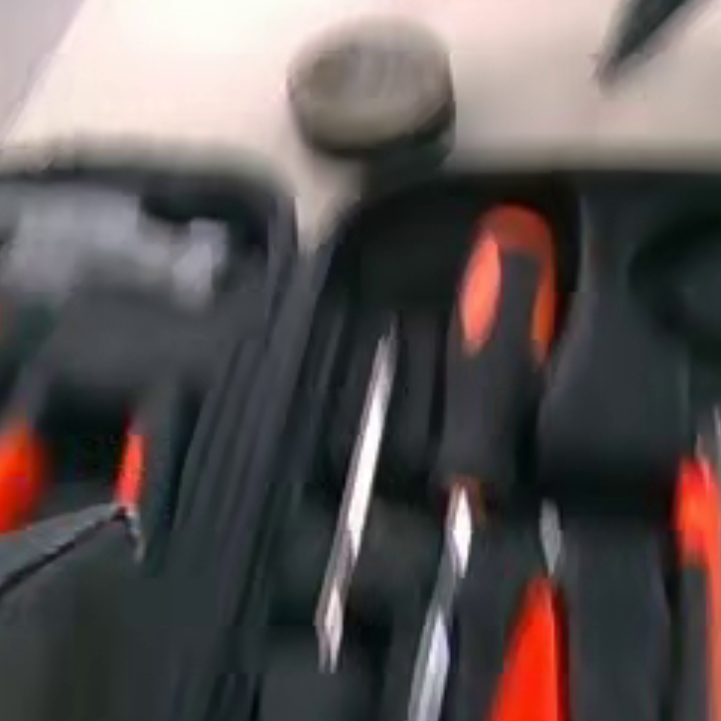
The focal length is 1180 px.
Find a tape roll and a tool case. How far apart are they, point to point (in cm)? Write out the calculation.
Tape roll: pixel (370, 81), depth ≈ 36.9 cm
Tool case: pixel (248, 361), depth ≈ 27.6 cm
Difference across the image ≈ 10.1 cm
Depth difference = 36.9 - 27.6 = 9.3 cm
Distance = sqrt(difference across the image^2 + depth difference^2) = sqrt(10.1^2 + 9.3^2) = 13.7 cm
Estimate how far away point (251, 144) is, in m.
0.373
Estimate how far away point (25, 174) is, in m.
0.328
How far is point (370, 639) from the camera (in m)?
0.236
